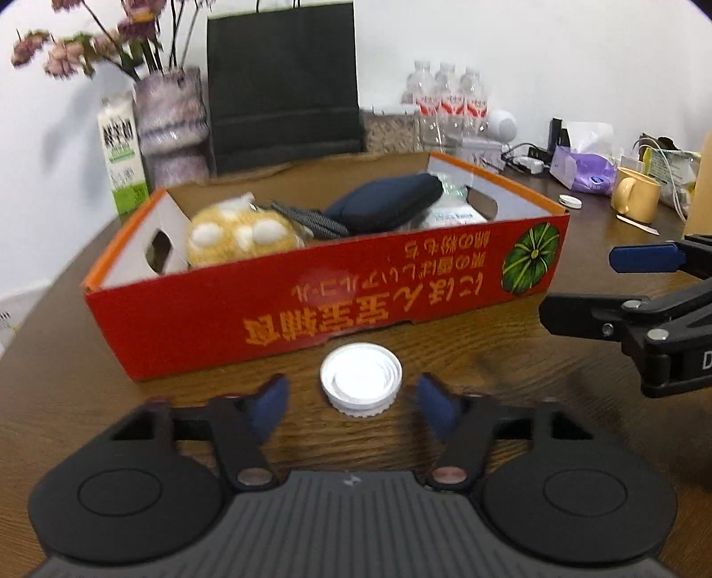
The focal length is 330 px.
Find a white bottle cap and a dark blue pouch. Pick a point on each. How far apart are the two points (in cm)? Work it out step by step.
White bottle cap: pixel (360, 384), depth ≈ 16.4 cm
Dark blue pouch: pixel (382, 202), depth ≈ 23.1 cm
Offset in the image plane ≈ 11.3 cm
Depth offset = 23.1 − 16.4 = 6.7 cm
Straight-line distance = √(offset in the image plane² + depth offset²) = √(11.3² + 6.7²) = 13.1 cm
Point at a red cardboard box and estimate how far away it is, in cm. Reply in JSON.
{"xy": [311, 311], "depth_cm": 18.4}
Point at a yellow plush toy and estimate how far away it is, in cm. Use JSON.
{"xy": [240, 235], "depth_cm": 25.0}
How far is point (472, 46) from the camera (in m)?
0.554
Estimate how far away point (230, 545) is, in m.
0.038
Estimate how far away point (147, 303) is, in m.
0.149
